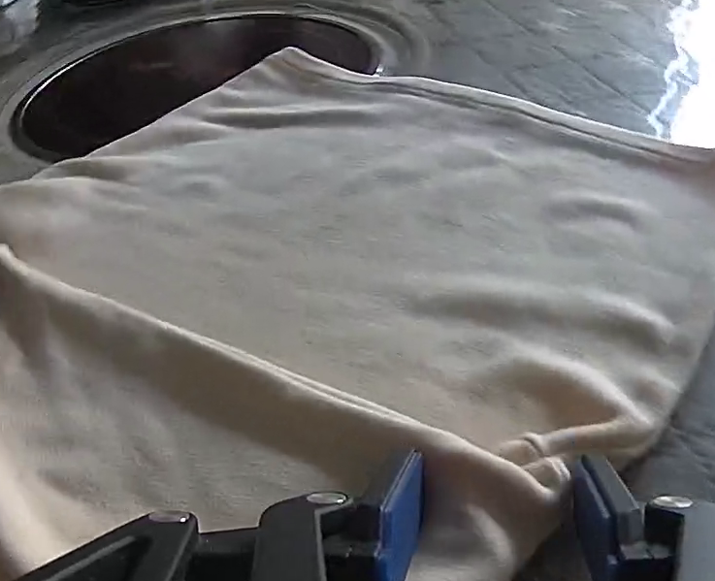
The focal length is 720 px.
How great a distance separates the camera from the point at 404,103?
0.35 meters

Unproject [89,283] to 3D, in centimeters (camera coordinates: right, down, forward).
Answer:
(-10.0, -0.3, 25.5)

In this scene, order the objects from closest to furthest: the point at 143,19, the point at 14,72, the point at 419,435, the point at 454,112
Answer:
the point at 419,435 → the point at 454,112 → the point at 14,72 → the point at 143,19

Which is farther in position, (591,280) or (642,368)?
(591,280)

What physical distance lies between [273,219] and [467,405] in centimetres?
12.0

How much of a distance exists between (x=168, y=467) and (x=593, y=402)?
0.12 metres

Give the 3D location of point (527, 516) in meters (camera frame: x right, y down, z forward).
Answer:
(0.038, 0.052, 0.157)

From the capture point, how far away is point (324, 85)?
0.38m

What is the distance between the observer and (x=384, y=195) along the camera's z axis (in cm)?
28.3

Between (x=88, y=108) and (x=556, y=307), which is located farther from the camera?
(x=88, y=108)

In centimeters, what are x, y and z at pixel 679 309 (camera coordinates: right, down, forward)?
(10.1, 0.6, 21.2)

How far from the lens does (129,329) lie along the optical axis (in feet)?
0.72

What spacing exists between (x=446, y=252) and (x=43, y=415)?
0.475 feet

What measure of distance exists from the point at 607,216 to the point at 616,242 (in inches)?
0.71

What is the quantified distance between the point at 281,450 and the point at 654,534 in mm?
112

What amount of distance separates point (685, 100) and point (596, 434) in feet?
0.87

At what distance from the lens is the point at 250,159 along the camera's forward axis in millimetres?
317

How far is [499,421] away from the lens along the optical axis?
0.19 metres

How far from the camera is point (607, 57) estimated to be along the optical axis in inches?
16.24

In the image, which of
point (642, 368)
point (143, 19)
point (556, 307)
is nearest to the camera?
point (642, 368)

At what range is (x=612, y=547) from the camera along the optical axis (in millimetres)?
95

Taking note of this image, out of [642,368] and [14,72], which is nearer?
[642,368]

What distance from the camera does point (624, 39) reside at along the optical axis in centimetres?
44.1
